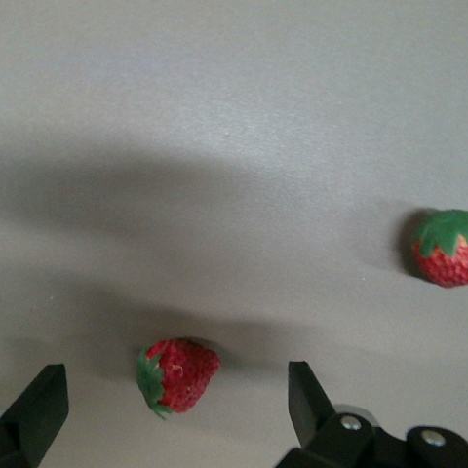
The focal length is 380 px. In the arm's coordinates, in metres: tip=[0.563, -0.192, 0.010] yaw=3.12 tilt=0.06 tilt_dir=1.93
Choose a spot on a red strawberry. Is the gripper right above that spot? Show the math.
Red strawberry: at (455, 244)
Going straight down, the gripper lands at: (178, 372)
Gap right in the picture ≈ 0.111 m
Gap up in the picture ≈ 0.057 m
Picture right, in the arm's axes = (cos(yaw), sin(yaw)) = (cos(3.12), sin(3.12)) = (-1.000, 0.022)
Picture up, in the arm's axes = (-sin(yaw), cos(yaw)) = (-0.022, -1.000)
Move = gap right · picture right + gap up · picture up = 0.111 · (-1.000, 0.022) + 0.057 · (-0.022, -1.000) = (-0.112, -0.055) m
Target = tip + move = (0.563, -0.192) + (-0.112, -0.055) = (0.451, -0.247) m
Distance to move = √((-0.112)² + (-0.055)²) = 0.125 m
Lined up (within 0.02 m)? 0.125 ≥ 0.02, so no
